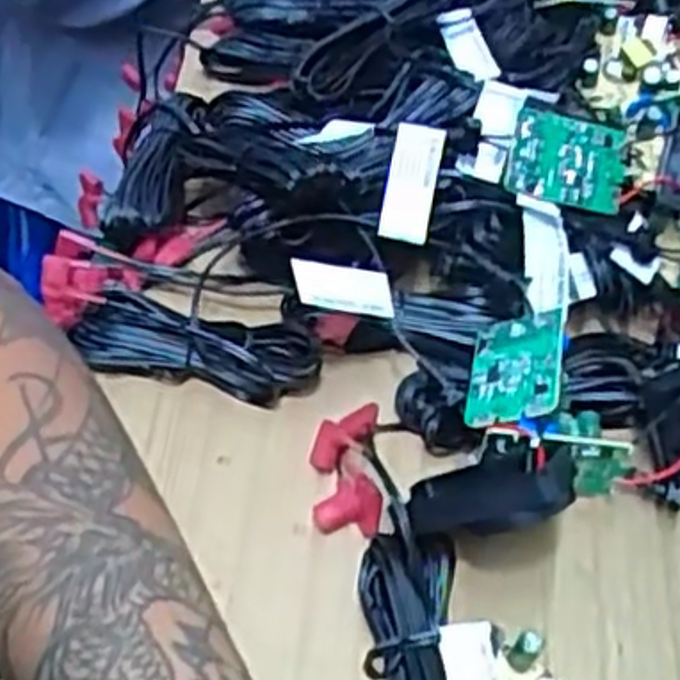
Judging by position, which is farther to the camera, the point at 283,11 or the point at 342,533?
the point at 283,11

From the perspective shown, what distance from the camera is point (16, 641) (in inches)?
12.13

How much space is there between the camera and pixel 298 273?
15.59 inches

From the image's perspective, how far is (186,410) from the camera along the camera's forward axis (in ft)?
1.398

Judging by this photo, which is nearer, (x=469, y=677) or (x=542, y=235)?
(x=469, y=677)

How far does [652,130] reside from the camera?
0.483 m

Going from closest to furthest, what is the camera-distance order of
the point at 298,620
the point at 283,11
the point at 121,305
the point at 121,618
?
the point at 121,618
the point at 298,620
the point at 121,305
the point at 283,11

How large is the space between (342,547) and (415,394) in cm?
6.5

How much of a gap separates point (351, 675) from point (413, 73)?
26.5 centimetres

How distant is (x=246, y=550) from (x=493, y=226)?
6.37 inches

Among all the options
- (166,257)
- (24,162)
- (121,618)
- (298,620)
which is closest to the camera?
(121,618)

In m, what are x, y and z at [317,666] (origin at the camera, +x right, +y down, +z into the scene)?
(-0.008, 0.108, 0.371)

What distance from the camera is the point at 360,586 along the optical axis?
380mm

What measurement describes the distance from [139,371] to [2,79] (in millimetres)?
446

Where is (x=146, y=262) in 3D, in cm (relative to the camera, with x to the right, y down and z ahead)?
(-8.2, -3.3, 45.6)

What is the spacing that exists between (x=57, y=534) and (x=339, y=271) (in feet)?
0.490

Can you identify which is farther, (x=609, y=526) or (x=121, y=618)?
(x=609, y=526)

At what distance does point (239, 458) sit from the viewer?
41.5 cm

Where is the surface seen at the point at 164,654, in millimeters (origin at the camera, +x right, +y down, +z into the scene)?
(-48, 85, 301)

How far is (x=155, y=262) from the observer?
1.501ft

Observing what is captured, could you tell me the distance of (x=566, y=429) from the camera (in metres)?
0.391

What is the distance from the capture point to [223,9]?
56.9 cm
